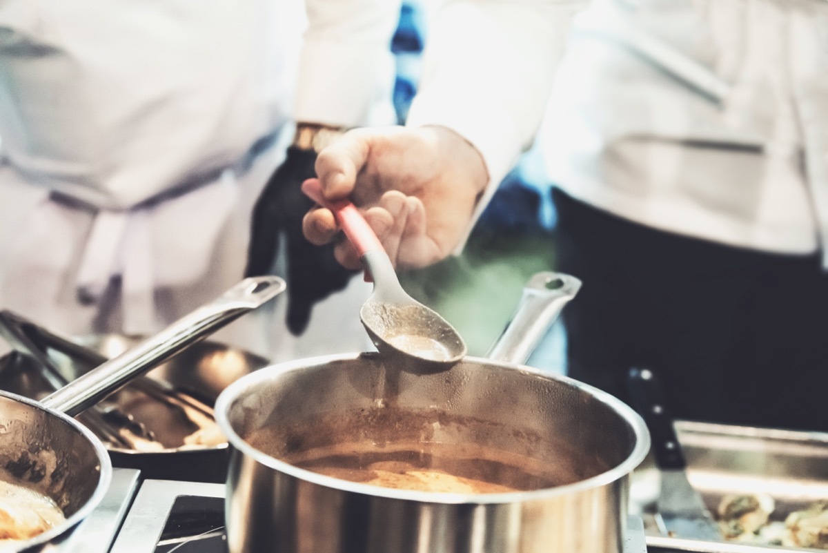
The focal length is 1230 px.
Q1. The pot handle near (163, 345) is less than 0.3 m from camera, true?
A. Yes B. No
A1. B

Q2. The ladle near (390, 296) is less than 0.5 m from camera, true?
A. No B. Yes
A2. A

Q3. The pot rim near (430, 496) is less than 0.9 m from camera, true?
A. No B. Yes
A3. B

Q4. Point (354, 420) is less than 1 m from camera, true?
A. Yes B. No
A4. A

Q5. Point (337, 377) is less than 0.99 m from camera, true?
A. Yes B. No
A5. A

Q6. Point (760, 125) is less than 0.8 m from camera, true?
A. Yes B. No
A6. B

